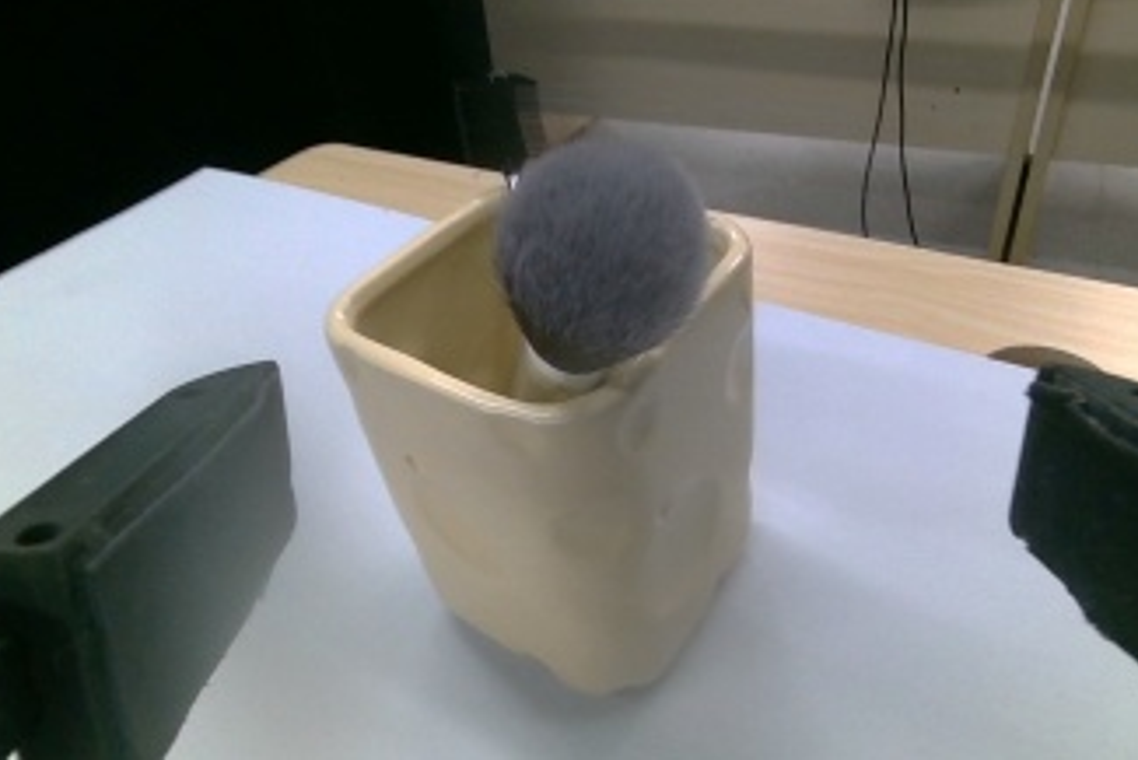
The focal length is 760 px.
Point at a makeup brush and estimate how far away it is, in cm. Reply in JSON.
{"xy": [604, 225], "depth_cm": 10.6}
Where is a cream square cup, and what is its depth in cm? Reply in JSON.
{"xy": [572, 502], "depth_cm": 14.8}
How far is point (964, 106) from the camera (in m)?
1.262
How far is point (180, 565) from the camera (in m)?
0.067
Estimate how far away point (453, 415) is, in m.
0.149
